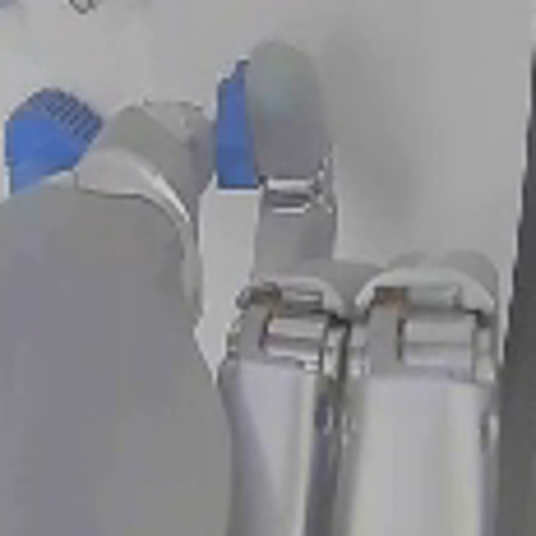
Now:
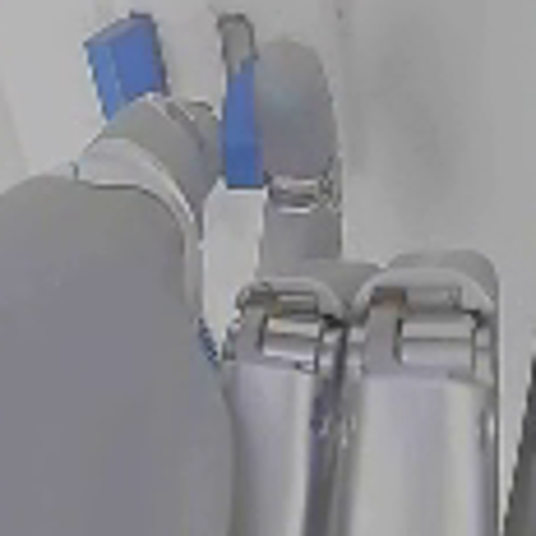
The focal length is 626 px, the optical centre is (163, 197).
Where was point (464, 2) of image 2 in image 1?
out of view
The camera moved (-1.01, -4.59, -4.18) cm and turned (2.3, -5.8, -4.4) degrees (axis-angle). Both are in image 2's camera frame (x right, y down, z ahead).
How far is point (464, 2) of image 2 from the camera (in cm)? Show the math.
In image 1: out of view, so can't triangulate
Estimated depth ≈ 11.8 cm
